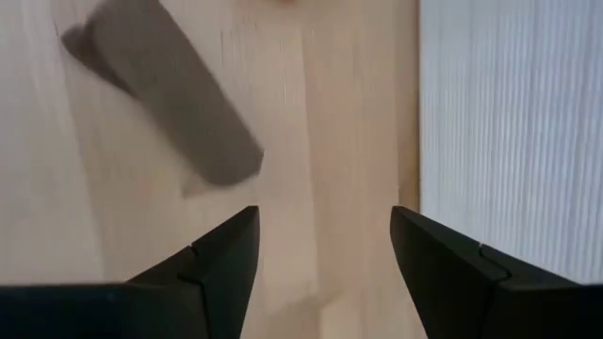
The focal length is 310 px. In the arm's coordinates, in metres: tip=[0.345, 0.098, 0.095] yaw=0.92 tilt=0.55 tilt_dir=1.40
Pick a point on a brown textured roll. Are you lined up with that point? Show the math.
Brown textured roll: at (130, 43)
Where the gripper would land: (238, 178)
Error right in the picture ≈ -0.059 m
Error up in the picture ≈ 0.078 m
Picture right, in the arm's axes = (cos(yaw), sin(yaw)) = (cos(0.92), sin(0.92)) = (0.606, 0.796)
Picture up, in the arm's axes = (-sin(yaw), cos(yaw)) = (-0.796, 0.606)
Move = error right × picture right + error up × picture up = -0.059 × (0.606, 0.796) + 0.078 × (-0.796, 0.606) = (-0.098, 0.000) m
Target = tip + move = (0.345, 0.098) + (-0.098, 0.000) = (0.247, 0.098) m
Distance to move = √((-0.098)² + 0.000²) = 0.098 m
Lined up (within 0.02 m)? 0.098 ≥ 0.02, so no
